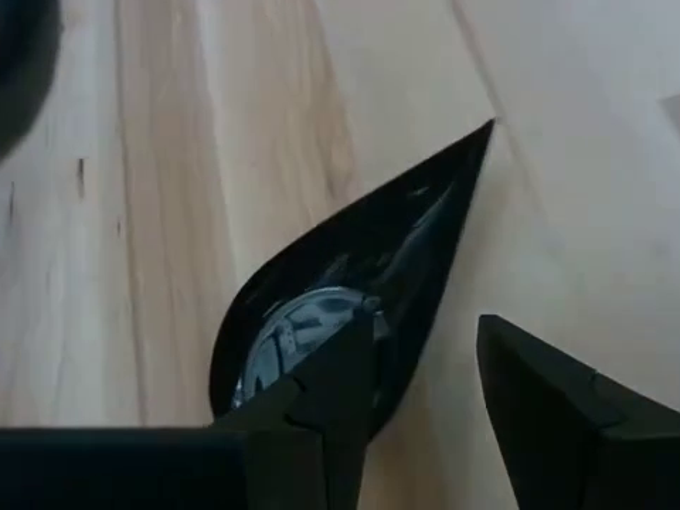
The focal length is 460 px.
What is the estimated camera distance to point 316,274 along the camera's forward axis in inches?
4.56

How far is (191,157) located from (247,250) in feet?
0.137

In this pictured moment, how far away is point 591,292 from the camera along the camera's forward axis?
4.36 inches

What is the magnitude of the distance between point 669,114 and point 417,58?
3.06 inches

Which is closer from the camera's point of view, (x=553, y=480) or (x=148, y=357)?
(x=553, y=480)

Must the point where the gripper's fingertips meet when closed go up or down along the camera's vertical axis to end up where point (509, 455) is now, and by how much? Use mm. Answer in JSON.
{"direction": "down", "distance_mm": 18}

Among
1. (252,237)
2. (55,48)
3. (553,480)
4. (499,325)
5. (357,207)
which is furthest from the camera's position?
(55,48)

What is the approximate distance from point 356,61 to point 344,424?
125 mm

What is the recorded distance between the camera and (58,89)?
0.188 metres

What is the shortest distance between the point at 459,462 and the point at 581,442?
0.054 m

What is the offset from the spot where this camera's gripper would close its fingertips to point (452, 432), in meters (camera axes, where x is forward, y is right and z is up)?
(0.001, 0.006, -0.023)

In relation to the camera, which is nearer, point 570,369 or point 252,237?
point 570,369

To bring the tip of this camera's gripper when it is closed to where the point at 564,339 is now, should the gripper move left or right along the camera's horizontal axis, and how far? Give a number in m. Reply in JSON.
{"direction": "right", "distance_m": 0.035}

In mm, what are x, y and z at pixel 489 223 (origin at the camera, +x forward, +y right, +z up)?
(124, 42, 9)

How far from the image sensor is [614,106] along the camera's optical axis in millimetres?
126

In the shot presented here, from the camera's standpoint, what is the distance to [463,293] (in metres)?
0.120

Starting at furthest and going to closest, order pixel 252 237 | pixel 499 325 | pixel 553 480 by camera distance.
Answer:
1. pixel 252 237
2. pixel 499 325
3. pixel 553 480

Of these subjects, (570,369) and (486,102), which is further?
(486,102)

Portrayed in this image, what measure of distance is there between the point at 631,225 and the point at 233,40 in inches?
5.87

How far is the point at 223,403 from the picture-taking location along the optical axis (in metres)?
0.114

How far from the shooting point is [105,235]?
0.157 metres

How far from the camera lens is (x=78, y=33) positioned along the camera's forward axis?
7.77 inches

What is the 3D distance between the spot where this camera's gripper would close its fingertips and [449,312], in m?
0.015

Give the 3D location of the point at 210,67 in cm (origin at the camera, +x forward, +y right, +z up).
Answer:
(17.2, -4.7, 6.8)

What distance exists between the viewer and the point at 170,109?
170mm

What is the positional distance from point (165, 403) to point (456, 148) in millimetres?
105

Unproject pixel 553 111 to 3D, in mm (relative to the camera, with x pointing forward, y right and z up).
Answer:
(131, 63, 43)
